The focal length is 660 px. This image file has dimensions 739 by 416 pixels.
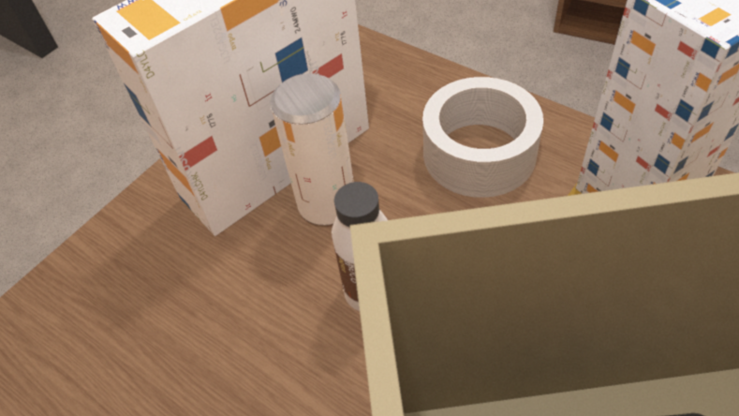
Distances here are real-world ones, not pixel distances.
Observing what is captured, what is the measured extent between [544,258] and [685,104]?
0.184 metres

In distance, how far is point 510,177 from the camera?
570 millimetres

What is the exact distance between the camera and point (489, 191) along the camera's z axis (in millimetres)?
578

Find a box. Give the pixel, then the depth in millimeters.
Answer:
(681, 77), 421 millimeters

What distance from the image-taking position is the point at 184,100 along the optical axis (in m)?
0.469

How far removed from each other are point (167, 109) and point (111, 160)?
1.553 metres

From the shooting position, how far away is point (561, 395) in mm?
468

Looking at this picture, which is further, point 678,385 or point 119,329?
point 119,329

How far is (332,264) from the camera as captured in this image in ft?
1.816

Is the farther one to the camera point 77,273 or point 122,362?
point 77,273

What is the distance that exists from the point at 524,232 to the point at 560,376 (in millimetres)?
184

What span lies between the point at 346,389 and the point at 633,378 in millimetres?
204

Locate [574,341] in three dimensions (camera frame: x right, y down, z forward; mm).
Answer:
(125, 82, 404)

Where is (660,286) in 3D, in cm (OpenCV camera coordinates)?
(15.8, 4.2, 35.9)

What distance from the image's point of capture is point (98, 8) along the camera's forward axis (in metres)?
2.358

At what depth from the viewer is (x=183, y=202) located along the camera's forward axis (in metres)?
0.607

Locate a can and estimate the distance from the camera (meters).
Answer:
(313,142), 0.491 meters

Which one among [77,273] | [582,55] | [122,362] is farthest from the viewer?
[582,55]

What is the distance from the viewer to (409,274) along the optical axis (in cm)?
32.1
